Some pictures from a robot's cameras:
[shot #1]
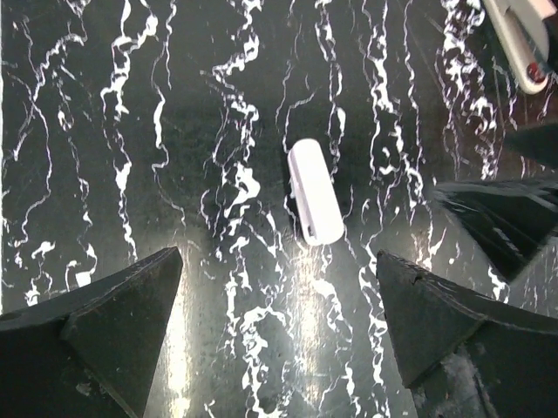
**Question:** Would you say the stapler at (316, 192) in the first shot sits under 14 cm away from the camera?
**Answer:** No

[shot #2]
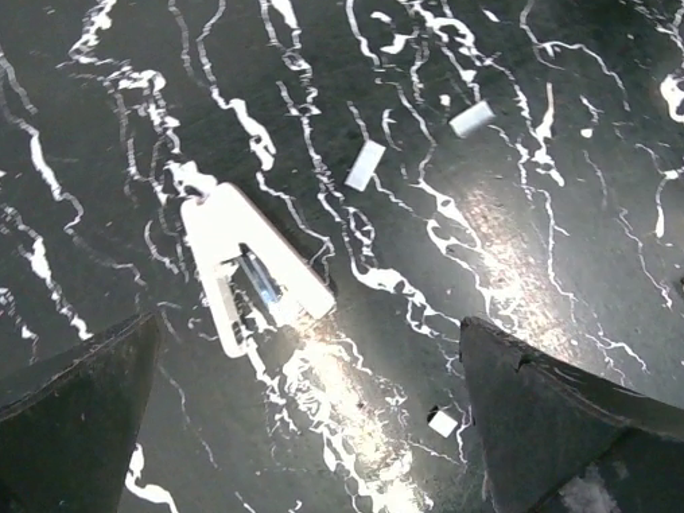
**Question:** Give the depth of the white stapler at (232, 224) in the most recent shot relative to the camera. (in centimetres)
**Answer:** 32.4 cm

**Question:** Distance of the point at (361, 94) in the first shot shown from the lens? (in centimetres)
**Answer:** 38.9 cm

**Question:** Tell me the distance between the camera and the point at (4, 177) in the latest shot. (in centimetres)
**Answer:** 35.8 cm

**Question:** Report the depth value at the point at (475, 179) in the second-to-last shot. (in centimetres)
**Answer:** 40.8 cm

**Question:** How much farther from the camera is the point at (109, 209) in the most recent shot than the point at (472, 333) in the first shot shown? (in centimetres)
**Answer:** 28.0 cm

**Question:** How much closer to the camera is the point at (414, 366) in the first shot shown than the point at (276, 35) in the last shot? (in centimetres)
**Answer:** 23.8 cm

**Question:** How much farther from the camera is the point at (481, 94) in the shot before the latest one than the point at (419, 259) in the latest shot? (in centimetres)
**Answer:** 6.8 cm

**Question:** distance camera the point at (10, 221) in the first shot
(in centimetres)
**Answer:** 32.5 cm

